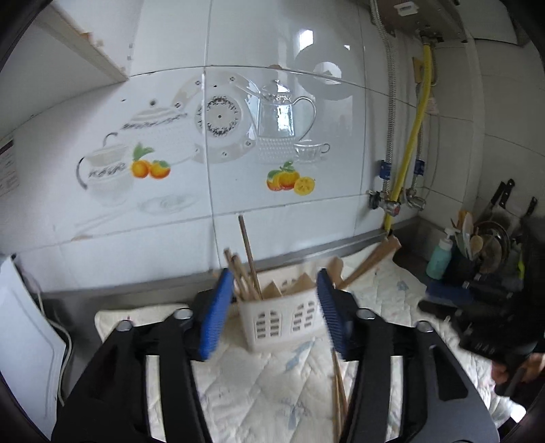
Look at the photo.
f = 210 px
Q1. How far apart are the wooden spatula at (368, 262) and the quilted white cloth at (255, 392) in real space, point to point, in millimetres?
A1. around 286 mm

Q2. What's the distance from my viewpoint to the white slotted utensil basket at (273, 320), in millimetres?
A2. around 298 mm

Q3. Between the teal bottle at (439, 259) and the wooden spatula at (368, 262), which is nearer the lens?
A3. the wooden spatula

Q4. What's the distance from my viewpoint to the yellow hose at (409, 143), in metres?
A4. around 0.405 m

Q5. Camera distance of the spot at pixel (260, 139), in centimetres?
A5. around 32.8 cm

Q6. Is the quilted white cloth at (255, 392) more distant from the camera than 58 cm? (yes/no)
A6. no

